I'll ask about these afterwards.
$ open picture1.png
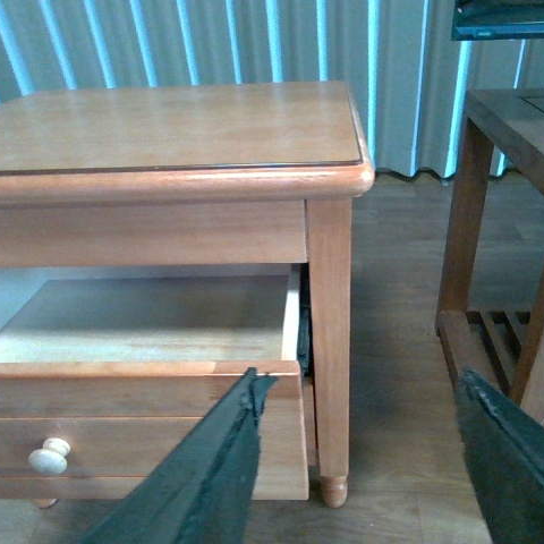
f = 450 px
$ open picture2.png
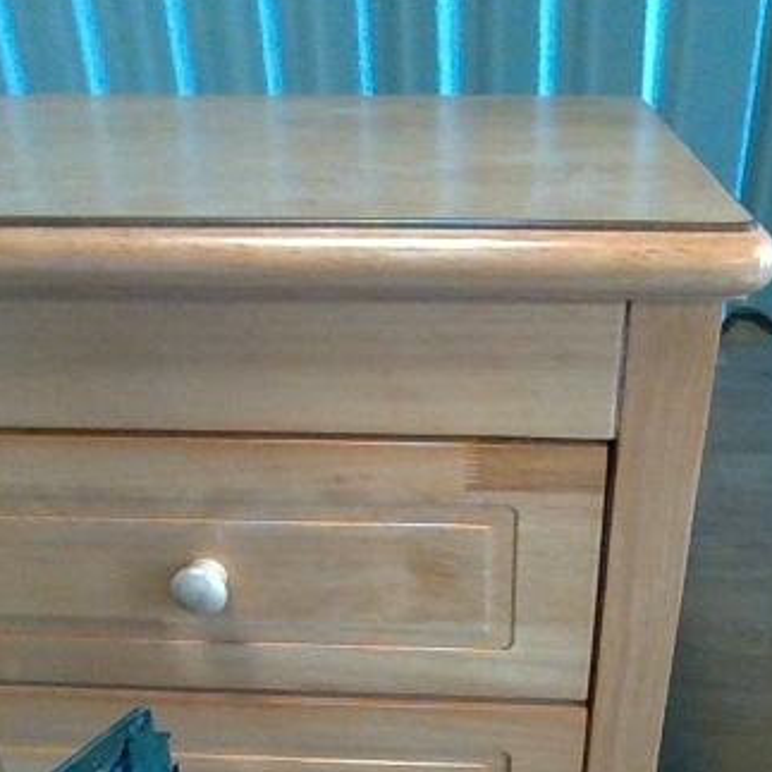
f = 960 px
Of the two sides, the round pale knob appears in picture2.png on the left.
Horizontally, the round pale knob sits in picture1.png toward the left.
